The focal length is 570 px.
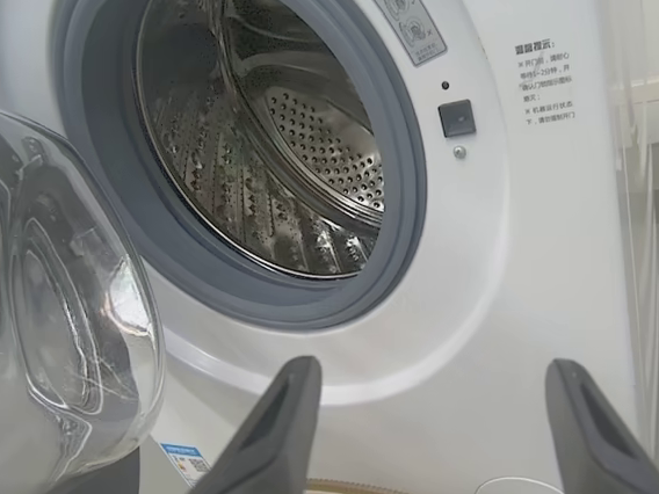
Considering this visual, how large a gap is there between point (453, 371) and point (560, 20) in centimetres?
27.0

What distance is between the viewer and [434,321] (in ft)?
1.475

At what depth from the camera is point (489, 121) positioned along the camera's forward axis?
343 millimetres

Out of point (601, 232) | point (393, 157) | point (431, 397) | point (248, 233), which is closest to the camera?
point (601, 232)

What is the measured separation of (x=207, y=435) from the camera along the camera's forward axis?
2.096 feet

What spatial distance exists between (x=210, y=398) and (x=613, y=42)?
0.491 metres

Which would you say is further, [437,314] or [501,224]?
[437,314]

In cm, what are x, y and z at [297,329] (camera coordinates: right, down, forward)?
(-2.8, 7.6, 52.4)

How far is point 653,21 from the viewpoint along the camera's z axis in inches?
35.07

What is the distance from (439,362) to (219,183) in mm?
320

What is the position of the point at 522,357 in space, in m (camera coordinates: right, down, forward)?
(0.142, 0.082, 0.403)

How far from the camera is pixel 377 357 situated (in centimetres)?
50.2

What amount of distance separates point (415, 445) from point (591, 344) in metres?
0.211

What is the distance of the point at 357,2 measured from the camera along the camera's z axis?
1.140 feet

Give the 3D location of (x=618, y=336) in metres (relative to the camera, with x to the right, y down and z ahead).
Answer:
(0.192, 0.060, 0.355)

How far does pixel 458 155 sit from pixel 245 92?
0.449 metres

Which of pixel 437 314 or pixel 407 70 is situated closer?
pixel 407 70

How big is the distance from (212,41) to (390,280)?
406mm

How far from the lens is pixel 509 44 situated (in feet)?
0.985

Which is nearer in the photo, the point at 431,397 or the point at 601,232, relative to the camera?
the point at 601,232

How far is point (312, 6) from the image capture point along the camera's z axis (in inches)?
14.02

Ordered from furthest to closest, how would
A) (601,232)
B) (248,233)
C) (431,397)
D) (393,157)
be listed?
(248,233) > (431,397) > (393,157) > (601,232)

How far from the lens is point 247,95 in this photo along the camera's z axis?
2.456ft
